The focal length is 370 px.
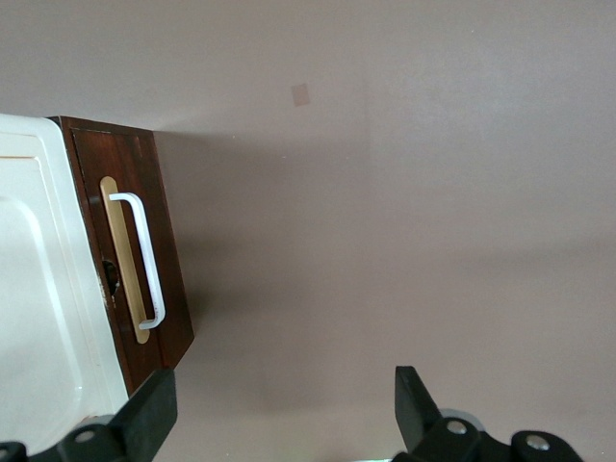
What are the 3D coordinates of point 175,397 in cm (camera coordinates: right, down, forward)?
(-5.4, 6.4, 14.8)

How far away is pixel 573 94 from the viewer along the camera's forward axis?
0.541 meters

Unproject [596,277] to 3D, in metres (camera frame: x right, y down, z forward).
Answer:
(0.462, 0.067, 0.601)

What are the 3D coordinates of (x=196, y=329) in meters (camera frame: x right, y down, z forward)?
(-0.195, 0.159, 0.636)

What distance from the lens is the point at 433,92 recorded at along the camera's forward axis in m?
0.544

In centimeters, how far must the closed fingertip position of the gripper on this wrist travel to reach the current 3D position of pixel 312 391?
54.1

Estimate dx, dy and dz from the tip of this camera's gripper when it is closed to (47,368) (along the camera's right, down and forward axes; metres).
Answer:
(-0.216, 0.062, 0.158)

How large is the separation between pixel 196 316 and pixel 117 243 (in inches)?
9.33

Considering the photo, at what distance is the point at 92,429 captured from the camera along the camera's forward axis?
102 mm

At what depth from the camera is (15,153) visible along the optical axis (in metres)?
0.312

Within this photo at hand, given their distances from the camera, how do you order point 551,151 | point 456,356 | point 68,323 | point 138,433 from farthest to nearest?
1. point 456,356
2. point 551,151
3. point 68,323
4. point 138,433

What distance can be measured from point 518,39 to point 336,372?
0.585 meters

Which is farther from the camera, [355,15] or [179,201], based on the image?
[179,201]

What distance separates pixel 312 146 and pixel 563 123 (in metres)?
0.374

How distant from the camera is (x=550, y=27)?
522 mm

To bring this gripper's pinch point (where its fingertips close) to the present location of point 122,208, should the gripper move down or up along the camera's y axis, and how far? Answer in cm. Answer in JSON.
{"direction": "up", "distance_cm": 8.6}

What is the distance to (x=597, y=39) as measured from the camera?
52.4 centimetres

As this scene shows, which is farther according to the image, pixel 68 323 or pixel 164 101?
pixel 164 101

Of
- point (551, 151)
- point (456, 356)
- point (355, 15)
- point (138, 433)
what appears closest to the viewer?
point (138, 433)

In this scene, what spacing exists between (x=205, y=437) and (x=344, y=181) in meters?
0.528

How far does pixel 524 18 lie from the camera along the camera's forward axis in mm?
520

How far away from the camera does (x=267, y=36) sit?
0.532 meters

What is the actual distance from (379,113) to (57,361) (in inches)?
19.44

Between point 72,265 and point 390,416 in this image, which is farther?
point 390,416

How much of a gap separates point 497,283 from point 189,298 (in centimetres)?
50.9

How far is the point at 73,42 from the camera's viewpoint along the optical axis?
540mm

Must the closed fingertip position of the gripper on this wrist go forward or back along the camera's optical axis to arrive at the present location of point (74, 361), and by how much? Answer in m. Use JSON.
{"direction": "forward", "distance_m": 0.189}
